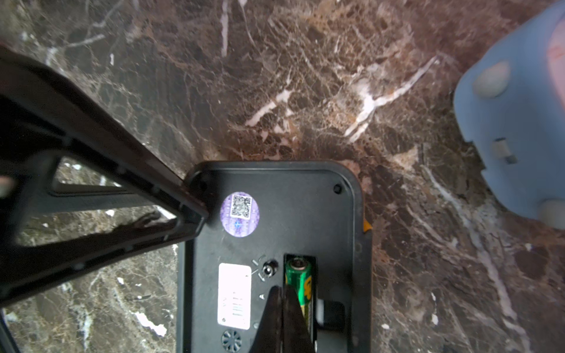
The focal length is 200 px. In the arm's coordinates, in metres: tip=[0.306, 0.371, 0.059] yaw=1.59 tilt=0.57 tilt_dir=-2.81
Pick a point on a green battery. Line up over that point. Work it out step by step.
Green battery: at (301, 274)
Where the gripper would land: (284, 286)
Gap right in the image ≈ 0.009 m
Gap up in the image ≈ 0.007 m
Image right, in the arm's axes = (cos(yaw), sin(yaw)) = (cos(1.59), sin(1.59)) = (-0.019, 1.000)
Image up, in the arm's axes = (-sin(yaw), cos(yaw)) = (-1.000, -0.019)
Move = gap right × image right + gap up × image up = 0.009 × (-0.019, 1.000) + 0.007 × (-1.000, -0.019) = (-0.007, 0.009) m
New position = tip + move = (0.306, 0.371) + (-0.007, 0.009) = (0.299, 0.380) m
Distance to move = √((-0.007)² + 0.009²) = 0.011 m
Lined up before the move (within 0.02 m)? 0.011 < 0.02, so yes
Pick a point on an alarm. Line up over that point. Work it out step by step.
Alarm: at (290, 208)
Where the gripper would land: (284, 286)
Gap right in the image ≈ 0.003 m
Gap up in the image ≈ 0.038 m
Image right, in the arm's axes = (cos(yaw), sin(yaw)) = (cos(1.59), sin(1.59)) = (-0.019, 1.000)
Image up, in the arm's axes = (-sin(yaw), cos(yaw)) = (-1.000, -0.019)
Move = gap right × image right + gap up × image up = 0.003 × (-0.019, 1.000) + 0.038 × (-1.000, -0.019) = (-0.038, 0.002) m
New position = tip + move = (0.306, 0.371) + (-0.038, 0.002) = (0.268, 0.373) m
Distance to move = √((-0.038)² + 0.002²) = 0.038 m
Lined up before the move (within 0.02 m)? 0.038 ≥ 0.02, so no
